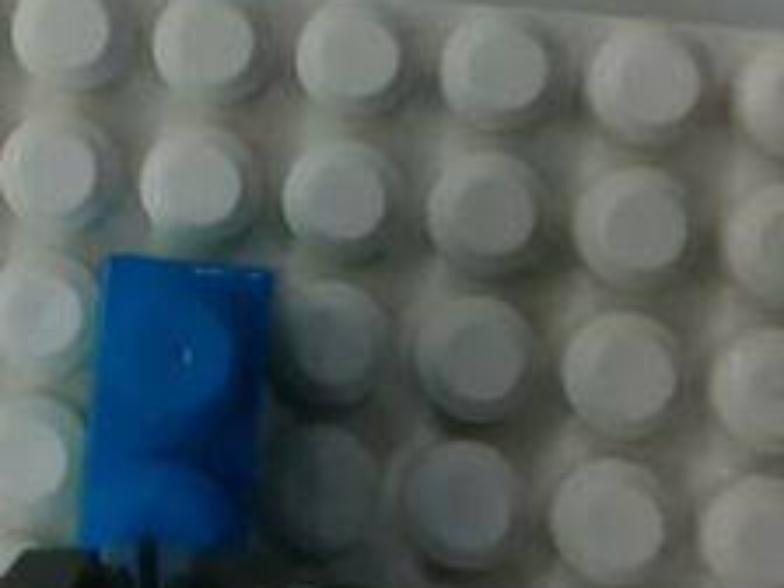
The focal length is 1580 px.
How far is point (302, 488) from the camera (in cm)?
34.6
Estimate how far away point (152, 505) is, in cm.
27.7
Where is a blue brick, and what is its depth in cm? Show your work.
Position in the image: (180, 306)
Endpoints: (93, 400), (257, 415)
Span in pixels = sqrt((257 - 93)^2 + (415 - 400)^2) = 165 px
Actual span: about 3.0 cm
Distance = focal length * actual span / span in pixels = 1580 * 3.0 / 165 = 28.7 cm
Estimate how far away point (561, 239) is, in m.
0.347
